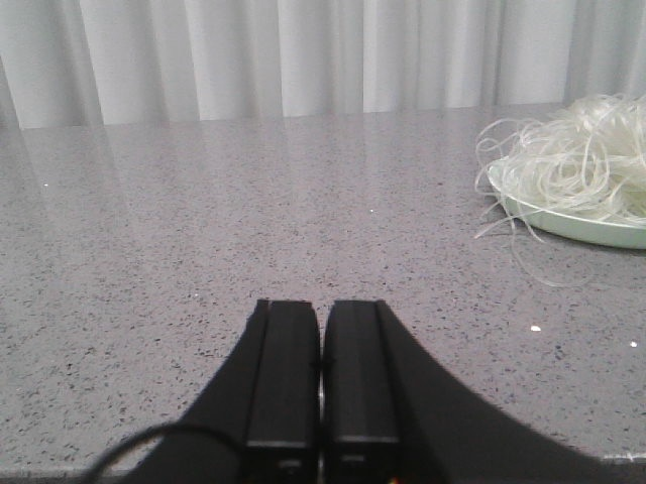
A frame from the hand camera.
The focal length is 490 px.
Operator: What is the distance between the camera and the surface at (478,291)? Measure in m.
Robot: 0.290m
Operator: Camera-to-surface at (618,179) range? Measure in m.
Robot: 0.332m
Operator: How much distance lies between the surface at (202,227) and the surface at (478,291), point to point? Measure in m.
Robot: 0.221m
Operator: Between the surface at (64,224) and the surface at (235,92), which is further from where the shot was taken?
Robot: The surface at (235,92)
Operator: Give me the depth of the surface at (7,52). Measure in m.
Robot: 0.723m
Operator: please estimate depth for the surface at (202,227)
Measure in m.
Robot: 0.399m
